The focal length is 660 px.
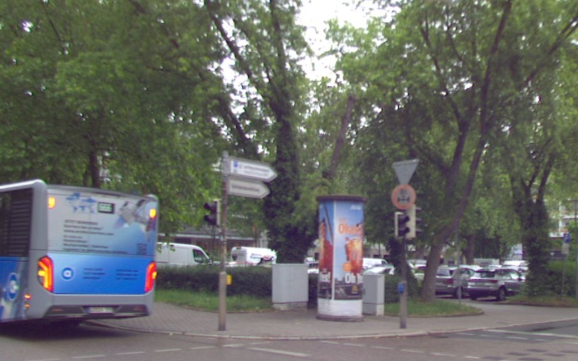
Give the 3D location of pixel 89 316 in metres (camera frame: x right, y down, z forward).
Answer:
(-3.61, 2.44, 12.28)

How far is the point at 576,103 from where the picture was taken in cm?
2654

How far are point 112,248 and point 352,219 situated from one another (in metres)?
6.65

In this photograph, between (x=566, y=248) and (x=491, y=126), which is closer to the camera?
(x=491, y=126)

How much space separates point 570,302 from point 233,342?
19.9 m

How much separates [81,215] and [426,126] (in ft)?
46.0

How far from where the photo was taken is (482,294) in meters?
30.2

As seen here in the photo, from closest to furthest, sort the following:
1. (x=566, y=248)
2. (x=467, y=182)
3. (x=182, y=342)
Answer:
1. (x=182, y=342)
2. (x=467, y=182)
3. (x=566, y=248)

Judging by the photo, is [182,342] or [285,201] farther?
[285,201]

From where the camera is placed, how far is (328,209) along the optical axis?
17.2 metres

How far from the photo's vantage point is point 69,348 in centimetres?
1143

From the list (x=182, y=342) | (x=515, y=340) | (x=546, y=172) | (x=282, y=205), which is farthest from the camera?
(x=546, y=172)

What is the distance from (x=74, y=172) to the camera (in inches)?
1121

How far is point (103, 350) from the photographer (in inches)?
446

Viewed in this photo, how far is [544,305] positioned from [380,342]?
1641 centimetres

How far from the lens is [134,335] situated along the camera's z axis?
13.9 meters

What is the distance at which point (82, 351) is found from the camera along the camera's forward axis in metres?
11.4

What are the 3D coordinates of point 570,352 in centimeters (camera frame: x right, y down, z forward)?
(530, 313, 1176)

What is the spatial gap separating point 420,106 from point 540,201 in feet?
35.2

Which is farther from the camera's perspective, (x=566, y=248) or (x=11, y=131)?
(x=566, y=248)

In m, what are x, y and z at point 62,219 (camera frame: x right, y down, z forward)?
(-3.99, 0.69, 12.11)

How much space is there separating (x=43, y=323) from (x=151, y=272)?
2123mm

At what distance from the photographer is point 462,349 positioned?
12.1 metres
